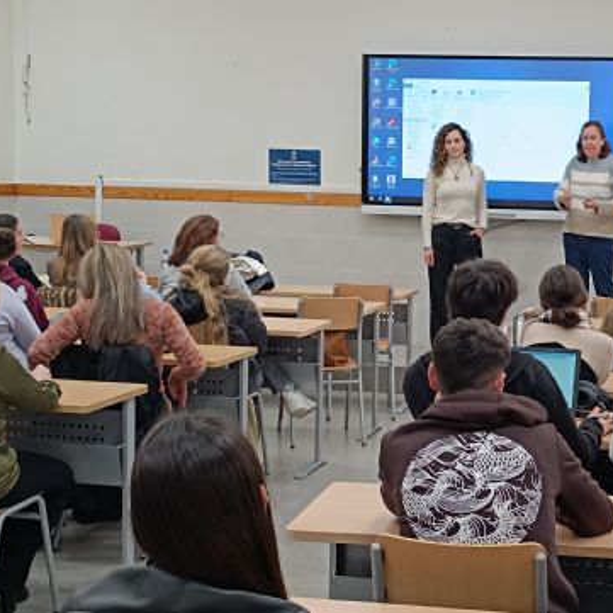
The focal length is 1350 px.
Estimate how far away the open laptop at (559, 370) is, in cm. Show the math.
Edges: (523, 347), (575, 411)
Real span ≈ 27.6 cm
Apparent span = √((575 − 523)² + (411 − 347)²) = 82 px
Depth = focal length × real span ÷ apparent span = 1350 × 27.6 ÷ 82 = 454.4 cm
